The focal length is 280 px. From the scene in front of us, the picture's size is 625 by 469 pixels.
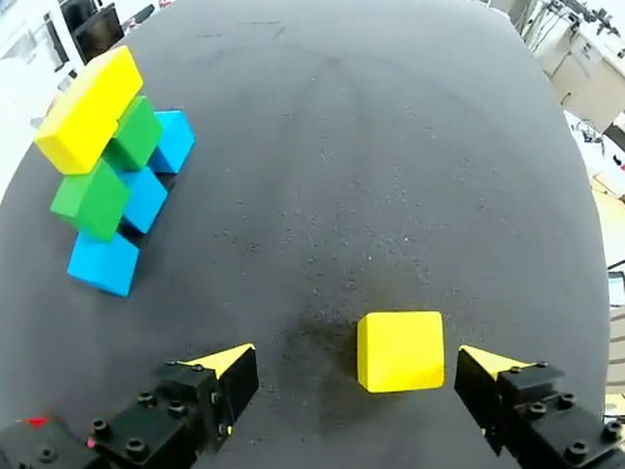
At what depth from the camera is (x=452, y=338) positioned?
4.68 inches

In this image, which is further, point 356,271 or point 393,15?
point 393,15

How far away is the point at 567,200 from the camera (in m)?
0.15

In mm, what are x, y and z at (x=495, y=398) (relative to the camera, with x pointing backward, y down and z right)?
(-60, 51, 55)

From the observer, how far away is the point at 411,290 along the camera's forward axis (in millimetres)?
130

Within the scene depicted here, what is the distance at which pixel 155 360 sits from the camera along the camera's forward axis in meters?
0.12

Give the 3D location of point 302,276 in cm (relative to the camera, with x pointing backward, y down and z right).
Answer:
(-13.5, 2.1, -0.5)

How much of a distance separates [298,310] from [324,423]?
5.6cm

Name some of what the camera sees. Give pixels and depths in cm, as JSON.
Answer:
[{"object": "loose yellow cube", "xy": [402, 351], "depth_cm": 9.0}]

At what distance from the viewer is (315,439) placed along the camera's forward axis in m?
0.10

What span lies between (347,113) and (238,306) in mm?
144

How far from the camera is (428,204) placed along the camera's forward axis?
0.15m

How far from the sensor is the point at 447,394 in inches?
4.22

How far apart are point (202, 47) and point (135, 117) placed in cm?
19.6

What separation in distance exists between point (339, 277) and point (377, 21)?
313 millimetres

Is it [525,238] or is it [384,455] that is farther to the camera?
[525,238]

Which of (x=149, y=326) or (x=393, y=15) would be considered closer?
(x=149, y=326)

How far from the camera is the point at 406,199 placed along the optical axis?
15.2cm
